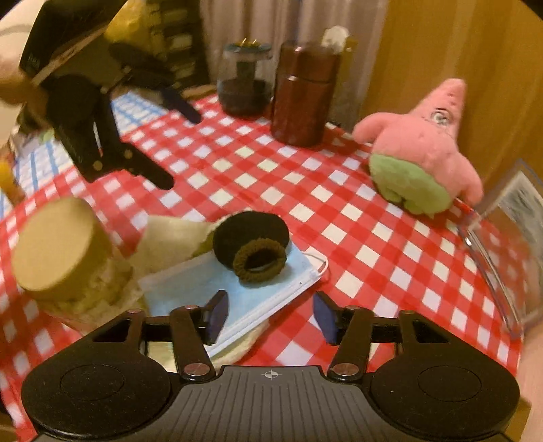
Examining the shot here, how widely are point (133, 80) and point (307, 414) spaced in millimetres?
255

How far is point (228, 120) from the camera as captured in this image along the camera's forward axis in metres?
0.50

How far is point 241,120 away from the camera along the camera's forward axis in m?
0.51

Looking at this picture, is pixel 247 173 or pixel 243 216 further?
pixel 247 173

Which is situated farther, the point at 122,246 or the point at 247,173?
the point at 247,173

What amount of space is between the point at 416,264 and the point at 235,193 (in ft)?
0.91

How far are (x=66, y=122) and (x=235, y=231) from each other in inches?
7.55

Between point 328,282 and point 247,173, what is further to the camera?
point 247,173

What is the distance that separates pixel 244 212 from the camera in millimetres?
284

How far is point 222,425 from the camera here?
39 millimetres

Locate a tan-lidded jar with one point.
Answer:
(58, 251)

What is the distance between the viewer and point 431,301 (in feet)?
0.89

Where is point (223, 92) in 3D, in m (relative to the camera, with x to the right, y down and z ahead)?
(-0.102, -0.309, 0.483)

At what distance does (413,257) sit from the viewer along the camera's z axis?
314mm

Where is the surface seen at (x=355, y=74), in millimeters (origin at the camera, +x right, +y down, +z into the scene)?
(435, -829, 1066)

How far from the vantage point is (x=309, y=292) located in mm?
273

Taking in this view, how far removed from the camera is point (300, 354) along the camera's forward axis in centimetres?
22.9

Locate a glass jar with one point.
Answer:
(244, 78)

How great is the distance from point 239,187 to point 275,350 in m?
0.24
